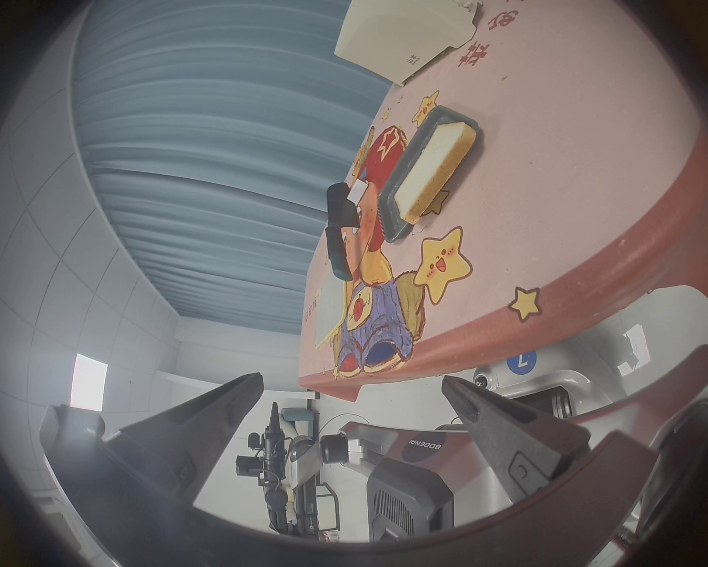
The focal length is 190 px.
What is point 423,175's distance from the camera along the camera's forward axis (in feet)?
0.480

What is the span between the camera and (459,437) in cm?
19.4

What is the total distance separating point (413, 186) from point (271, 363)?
3.865m

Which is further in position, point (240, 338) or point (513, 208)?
point (240, 338)

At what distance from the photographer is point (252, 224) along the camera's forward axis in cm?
126.7

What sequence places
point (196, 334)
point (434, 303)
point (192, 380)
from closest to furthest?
point (434, 303)
point (192, 380)
point (196, 334)

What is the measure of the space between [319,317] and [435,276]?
41.3cm

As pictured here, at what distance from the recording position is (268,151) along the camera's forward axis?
0.829 m

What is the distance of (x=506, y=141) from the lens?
0.096 m

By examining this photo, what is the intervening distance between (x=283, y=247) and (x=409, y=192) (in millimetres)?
1498

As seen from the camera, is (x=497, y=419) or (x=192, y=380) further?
(x=192, y=380)

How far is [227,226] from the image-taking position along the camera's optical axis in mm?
1247

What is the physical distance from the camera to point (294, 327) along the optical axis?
10.687 feet

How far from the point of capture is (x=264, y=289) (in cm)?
205.9

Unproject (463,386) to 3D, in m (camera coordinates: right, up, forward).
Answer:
(0.052, -0.049, 0.077)

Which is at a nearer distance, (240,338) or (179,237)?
(179,237)

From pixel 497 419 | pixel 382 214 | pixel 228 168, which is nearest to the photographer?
pixel 497 419

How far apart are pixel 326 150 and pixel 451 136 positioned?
3.149ft

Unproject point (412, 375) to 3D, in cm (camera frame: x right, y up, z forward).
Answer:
(6.0, -9.6, 18.2)

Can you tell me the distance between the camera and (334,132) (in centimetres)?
78.4

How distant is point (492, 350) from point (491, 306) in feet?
0.092

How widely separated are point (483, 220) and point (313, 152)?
1030mm

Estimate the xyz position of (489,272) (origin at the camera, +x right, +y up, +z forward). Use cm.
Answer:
(8.8, 0.7, 10.8)
